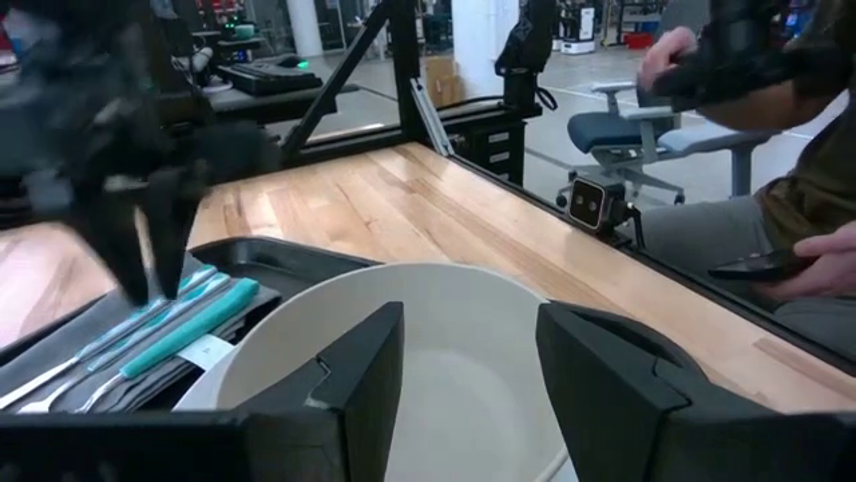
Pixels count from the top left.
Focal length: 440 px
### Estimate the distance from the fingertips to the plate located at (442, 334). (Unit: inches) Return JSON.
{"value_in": 7.9}

